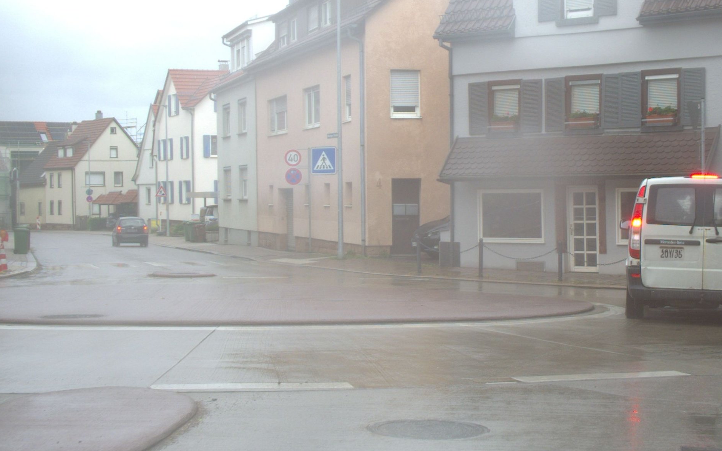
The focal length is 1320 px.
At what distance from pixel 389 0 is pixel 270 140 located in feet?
49.5

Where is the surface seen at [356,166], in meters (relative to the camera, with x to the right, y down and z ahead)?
(-0.12, -1.79, 40.53)

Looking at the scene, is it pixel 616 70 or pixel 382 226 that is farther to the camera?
pixel 382 226

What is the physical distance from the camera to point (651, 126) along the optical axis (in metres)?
28.7

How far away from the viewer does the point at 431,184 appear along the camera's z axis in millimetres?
38818

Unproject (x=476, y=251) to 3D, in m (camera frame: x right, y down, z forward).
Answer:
(2.78, 0.61, 31.62)

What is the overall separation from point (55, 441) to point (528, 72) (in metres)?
23.8

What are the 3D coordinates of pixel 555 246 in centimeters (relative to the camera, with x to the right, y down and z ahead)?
(446, 49, 3026)

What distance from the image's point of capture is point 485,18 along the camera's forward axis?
102 feet

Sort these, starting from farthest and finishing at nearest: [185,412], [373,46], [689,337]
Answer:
[373,46] → [689,337] → [185,412]

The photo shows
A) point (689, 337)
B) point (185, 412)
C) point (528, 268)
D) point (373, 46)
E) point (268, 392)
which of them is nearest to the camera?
point (185, 412)

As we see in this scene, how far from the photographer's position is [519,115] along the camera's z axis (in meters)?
30.8

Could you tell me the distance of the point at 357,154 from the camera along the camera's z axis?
40390 mm

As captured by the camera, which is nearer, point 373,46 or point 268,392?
point 268,392

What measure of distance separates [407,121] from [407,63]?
5.51 feet

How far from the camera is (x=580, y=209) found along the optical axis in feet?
98.6

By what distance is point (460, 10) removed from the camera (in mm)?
31874

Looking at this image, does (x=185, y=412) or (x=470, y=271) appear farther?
(x=470, y=271)

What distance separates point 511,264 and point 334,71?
13999mm

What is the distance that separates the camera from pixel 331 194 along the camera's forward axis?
144ft

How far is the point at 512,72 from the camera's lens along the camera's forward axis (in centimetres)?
3082

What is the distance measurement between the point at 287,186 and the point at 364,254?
11118mm

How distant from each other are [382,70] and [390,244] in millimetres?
5028
